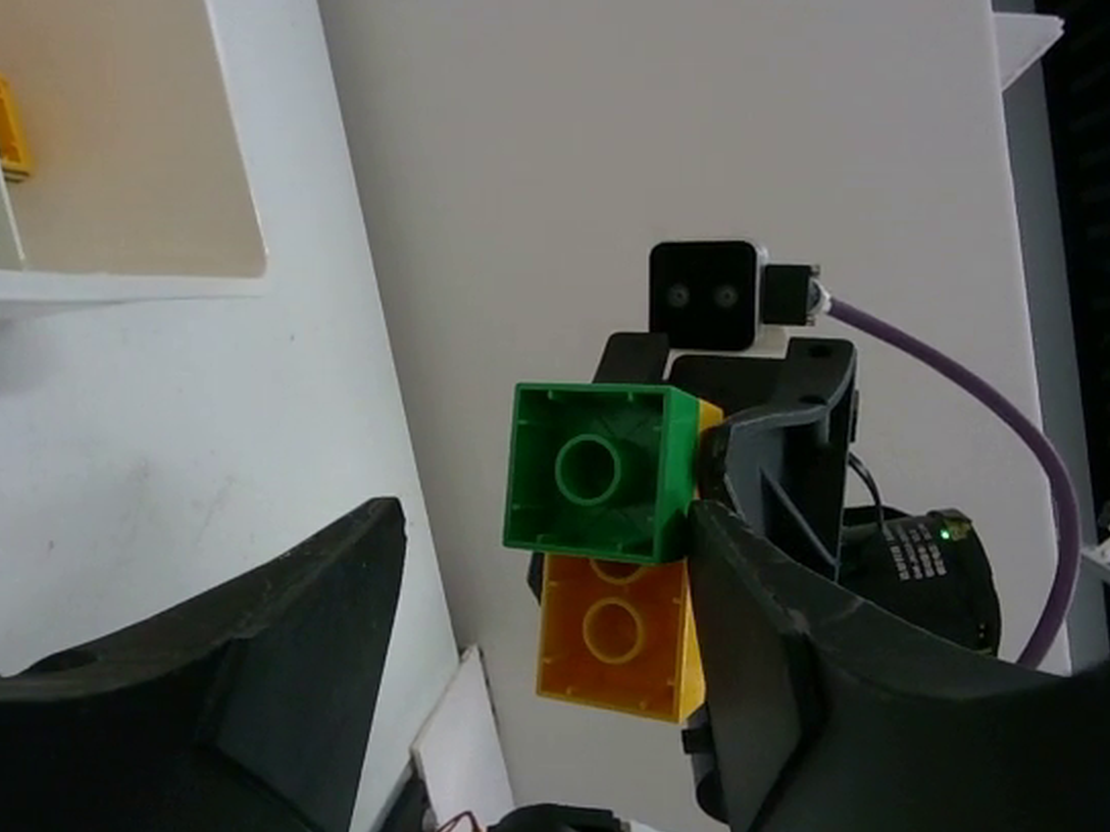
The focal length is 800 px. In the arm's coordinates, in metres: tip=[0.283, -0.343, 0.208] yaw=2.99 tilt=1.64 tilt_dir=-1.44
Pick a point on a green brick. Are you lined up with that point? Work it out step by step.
Green brick: at (586, 474)
Going straight down, the gripper lands at: (554, 514)
Error right in the image ≈ 0.000 m
Error up in the image ≈ 0.011 m
Image right, in the arm's axes = (cos(yaw), sin(yaw)) = (cos(2.99), sin(2.99)) = (-0.989, 0.151)
Image up, in the arm's axes = (-sin(yaw), cos(yaw)) = (-0.151, -0.989)
Move = error right × image right + error up × image up = 0.000 × (-0.989, 0.151) + 0.011 × (-0.151, -0.989) = (-0.002, -0.011) m
Target = tip + move = (0.283, -0.343) + (-0.002, -0.011) = (0.281, -0.354) m
Length of the move = √((-0.002)² + (-0.011)²) = 0.011 m
Lined up (within 0.02 m)? 0.011 < 0.02, so yes
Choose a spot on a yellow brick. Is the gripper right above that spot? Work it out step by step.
Yellow brick: at (623, 631)
Going straight down, the gripper lands at: (554, 514)
Error right in the image ≈ 0.032 m
Error up in the image ≈ -0.002 m
Image right, in the arm's axes = (cos(yaw), sin(yaw)) = (cos(2.99), sin(2.99)) = (-0.989, 0.151)
Image up, in the arm's axes = (-sin(yaw), cos(yaw)) = (-0.151, -0.989)
Move = error right × image right + error up × image up = 0.032 × (-0.989, 0.151) + (-0.002) × (-0.151, -0.989) = (-0.031, 0.007) m
Target = tip + move = (0.283, -0.343) + (-0.031, 0.007) = (0.252, -0.336) m
Length of the move = √((-0.031)² + 0.007²) = 0.032 m
Lined up (within 0.02 m)? 0.032 ≥ 0.02, so no
